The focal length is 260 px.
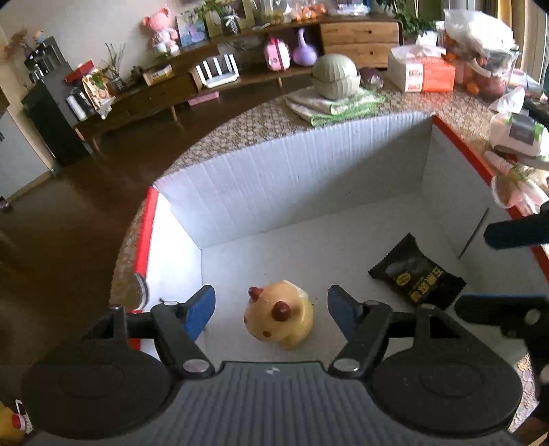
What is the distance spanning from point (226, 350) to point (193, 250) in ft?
0.377

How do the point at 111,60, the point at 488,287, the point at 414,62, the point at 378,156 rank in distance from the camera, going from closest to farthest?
the point at 488,287, the point at 378,156, the point at 414,62, the point at 111,60

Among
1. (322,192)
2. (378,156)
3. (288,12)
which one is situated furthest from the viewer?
(288,12)

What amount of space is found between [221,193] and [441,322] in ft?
0.696

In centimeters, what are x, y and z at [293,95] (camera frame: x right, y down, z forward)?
(4.3, -26.4, 46.2)

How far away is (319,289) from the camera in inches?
9.43

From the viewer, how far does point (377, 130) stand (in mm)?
209

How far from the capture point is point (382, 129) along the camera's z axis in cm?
20.8

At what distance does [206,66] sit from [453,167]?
177.8 centimetres

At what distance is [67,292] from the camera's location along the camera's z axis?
1055 mm

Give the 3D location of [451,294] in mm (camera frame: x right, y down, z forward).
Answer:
(153, 56, 176)

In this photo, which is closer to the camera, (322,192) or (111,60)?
(322,192)

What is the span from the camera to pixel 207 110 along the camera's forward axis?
1682 mm

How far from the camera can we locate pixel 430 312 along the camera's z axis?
0.080 m

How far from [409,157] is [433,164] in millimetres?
29

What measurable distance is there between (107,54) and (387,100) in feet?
7.286

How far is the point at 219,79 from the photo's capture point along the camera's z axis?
5.001 ft

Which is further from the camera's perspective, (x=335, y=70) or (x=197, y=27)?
(x=197, y=27)

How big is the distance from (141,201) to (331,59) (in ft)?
4.060

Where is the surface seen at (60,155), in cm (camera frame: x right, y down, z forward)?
(-205.9, -71.9, 179.6)

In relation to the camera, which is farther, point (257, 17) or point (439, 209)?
point (257, 17)

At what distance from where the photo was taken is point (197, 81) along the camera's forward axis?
1478 millimetres

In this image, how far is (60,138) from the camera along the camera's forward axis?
64.68 inches
